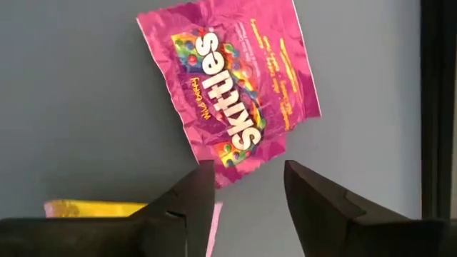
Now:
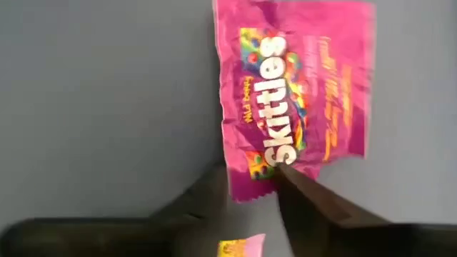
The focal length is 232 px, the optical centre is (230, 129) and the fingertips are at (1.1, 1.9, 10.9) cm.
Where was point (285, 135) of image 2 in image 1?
[244, 120]
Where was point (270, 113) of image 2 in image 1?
[225, 105]
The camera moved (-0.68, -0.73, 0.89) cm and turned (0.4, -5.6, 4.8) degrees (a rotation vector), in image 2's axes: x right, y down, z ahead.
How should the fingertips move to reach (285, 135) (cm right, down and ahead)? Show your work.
In image 1: (244, 120)
Lens distortion: small
Without the rotation = (244, 120) rotated by (-0.4, 5.6, -4.8) degrees = (266, 119)
Disparity in x = 266 - 285 = -19 px
Pixels from centre = 266 - 230 = 36 px
Depth = (focal length × move right - pixels from centre × move ahead) / disparity = (232 × (-0.68) - 36 × 0.89) / (-19) = (-157.76 - 32.04) / (-19) = -189.8 / (-19) = 10.0 cm
Right of the camera = (x - centre x) × depth / focal length = (285 - 230) × 10.0 / 232 = 2.4 cm
Down from the camera = (y - centre y) × depth / focal length = (135 - 129) × 10.0 / 232 = 0.3 cm
From the fingertips = (right, down, depth) - fingertips = (2.4, 0.3, 10.0) - (1.1, 1.9, 10.9) = (1.3, -1.6, -0.9) cm
Between the fingers? maybe
